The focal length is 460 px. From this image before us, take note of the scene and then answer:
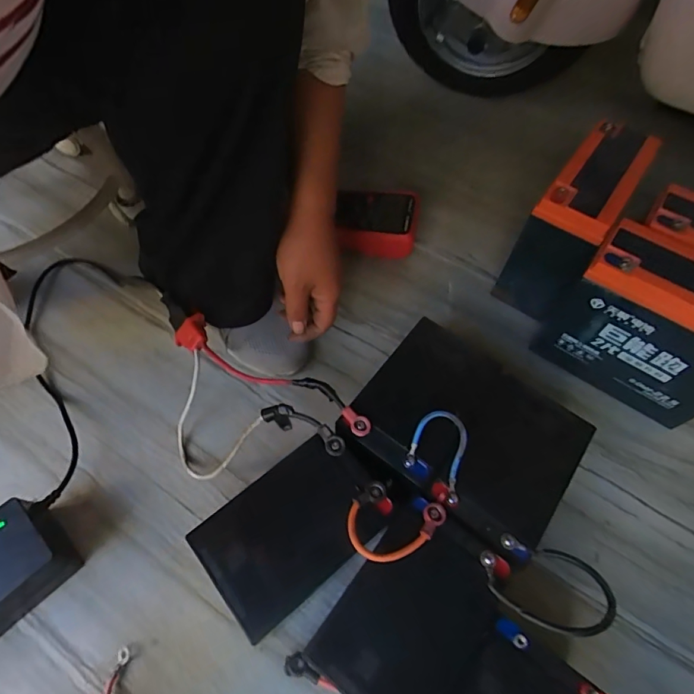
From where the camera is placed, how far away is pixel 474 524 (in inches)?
15.05

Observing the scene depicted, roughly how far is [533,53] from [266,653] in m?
0.906

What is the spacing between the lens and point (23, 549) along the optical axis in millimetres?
393

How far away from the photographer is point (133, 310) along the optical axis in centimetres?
59.2

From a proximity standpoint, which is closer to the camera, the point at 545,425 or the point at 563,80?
the point at 545,425

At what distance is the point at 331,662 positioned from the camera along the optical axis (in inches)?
12.93

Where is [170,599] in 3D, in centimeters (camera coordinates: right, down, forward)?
(-16.6, 23.8, 42.9)

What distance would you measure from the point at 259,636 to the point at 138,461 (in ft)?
0.798

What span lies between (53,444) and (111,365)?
0.107 m

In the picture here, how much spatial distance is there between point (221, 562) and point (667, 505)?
1.546 ft

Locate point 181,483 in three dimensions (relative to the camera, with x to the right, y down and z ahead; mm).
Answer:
(-174, 144, 480)

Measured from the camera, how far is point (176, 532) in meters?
0.457

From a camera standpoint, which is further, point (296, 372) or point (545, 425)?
point (296, 372)

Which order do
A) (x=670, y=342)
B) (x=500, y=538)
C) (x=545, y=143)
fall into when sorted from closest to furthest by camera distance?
(x=500, y=538) < (x=670, y=342) < (x=545, y=143)

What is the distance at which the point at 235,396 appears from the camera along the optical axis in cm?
52.9

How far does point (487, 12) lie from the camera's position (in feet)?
2.032

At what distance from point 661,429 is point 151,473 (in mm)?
585

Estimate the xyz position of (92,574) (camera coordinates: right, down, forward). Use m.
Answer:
(-0.245, 0.219, 0.438)

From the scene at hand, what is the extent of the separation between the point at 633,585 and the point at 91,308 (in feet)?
2.273

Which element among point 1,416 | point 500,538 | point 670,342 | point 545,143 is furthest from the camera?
point 545,143

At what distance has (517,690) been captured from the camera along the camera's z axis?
0.326 meters

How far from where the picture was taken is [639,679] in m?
0.414

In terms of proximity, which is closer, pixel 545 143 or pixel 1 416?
pixel 1 416
